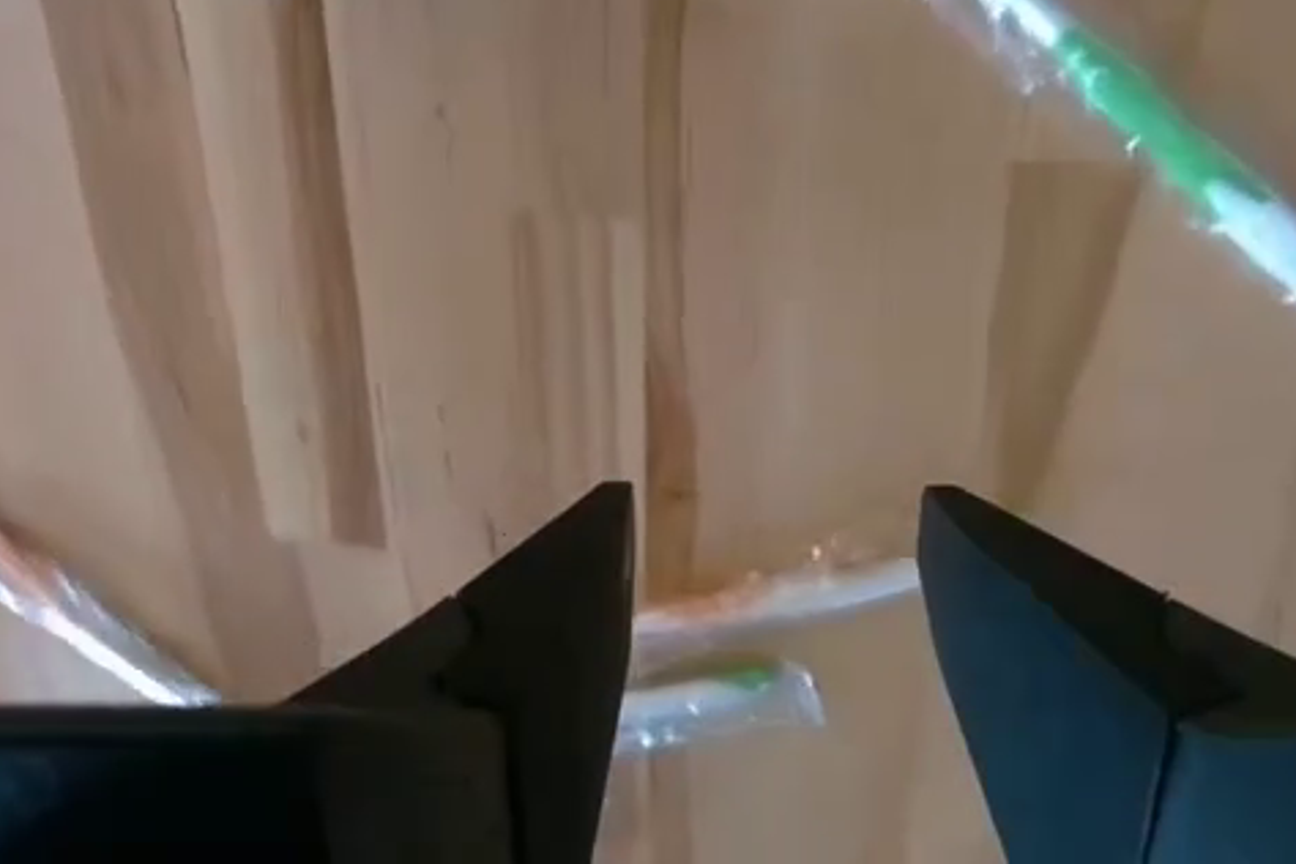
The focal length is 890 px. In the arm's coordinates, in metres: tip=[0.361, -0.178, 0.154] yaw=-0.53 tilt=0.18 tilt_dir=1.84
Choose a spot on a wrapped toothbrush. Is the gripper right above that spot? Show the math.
Wrapped toothbrush: pixel (750, 602)
Where the gripper would land: (788, 339)
Error right in the picture ≈ -0.009 m
Error up in the picture ≈ -0.081 m
Picture right, in the arm's axes = (cos(yaw), sin(yaw)) = (cos(-0.53), sin(-0.53)) = (0.863, -0.506)
Picture up, in the arm's axes = (-sin(yaw), cos(yaw)) = (0.506, 0.863)
Move = error right × picture right + error up × picture up = -0.009 × (0.863, -0.506) + (-0.081) × (0.506, 0.863) = (-0.049, -0.065) m
Target = tip + move = (0.361, -0.178) + (-0.049, -0.065) = (0.312, -0.243) m
Length of the move = √((-0.049)² + (-0.065)²) = 0.081 m
Lined up (within 0.02 m)? 0.081 ≥ 0.02, so no
